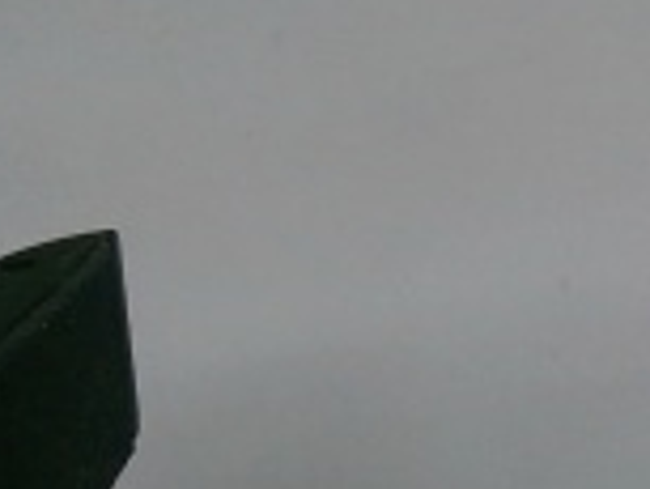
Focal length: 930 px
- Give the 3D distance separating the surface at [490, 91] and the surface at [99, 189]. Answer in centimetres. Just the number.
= 10.8
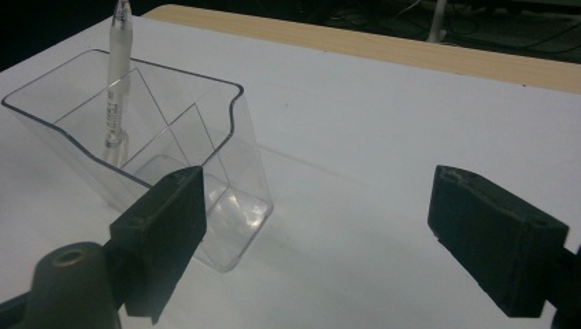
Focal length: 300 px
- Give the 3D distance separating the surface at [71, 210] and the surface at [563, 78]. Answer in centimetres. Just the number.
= 47.9
